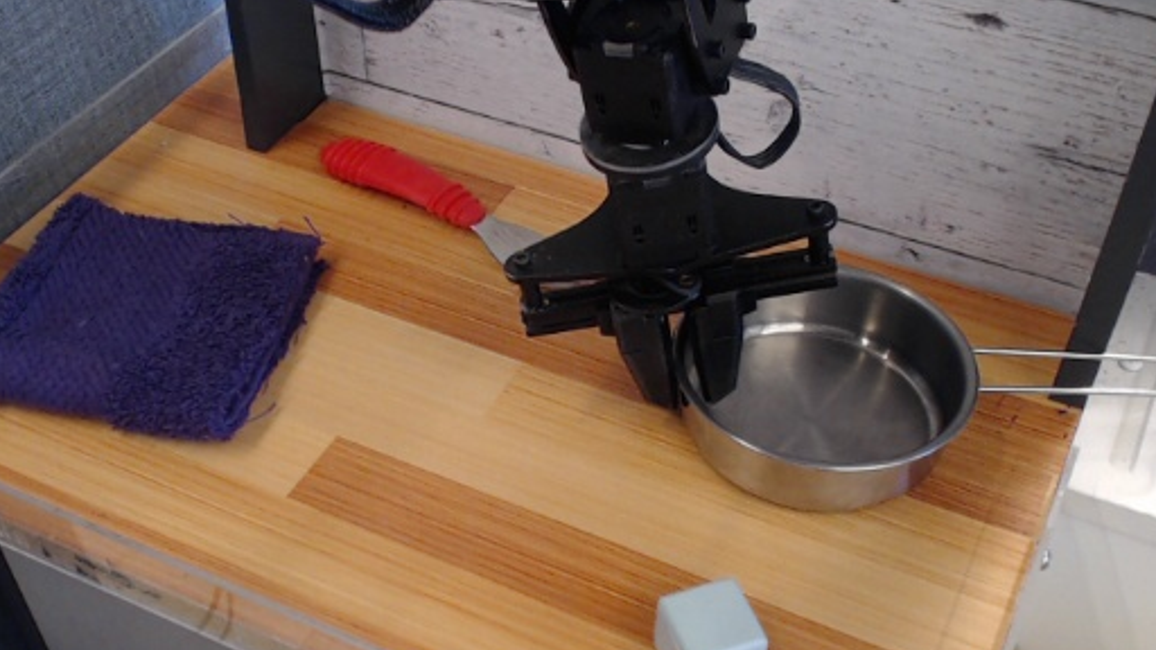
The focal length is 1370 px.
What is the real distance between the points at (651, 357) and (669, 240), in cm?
4.8
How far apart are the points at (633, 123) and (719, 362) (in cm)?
10.0
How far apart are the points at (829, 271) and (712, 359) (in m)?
0.047
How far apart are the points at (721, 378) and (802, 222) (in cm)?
6.3
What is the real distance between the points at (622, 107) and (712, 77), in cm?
2.6
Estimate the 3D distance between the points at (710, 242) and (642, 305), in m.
0.031
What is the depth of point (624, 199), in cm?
39.9
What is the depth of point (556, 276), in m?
0.425
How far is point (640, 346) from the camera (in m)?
0.440
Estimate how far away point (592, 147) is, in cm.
39.0
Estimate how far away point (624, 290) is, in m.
0.434
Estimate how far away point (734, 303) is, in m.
0.428
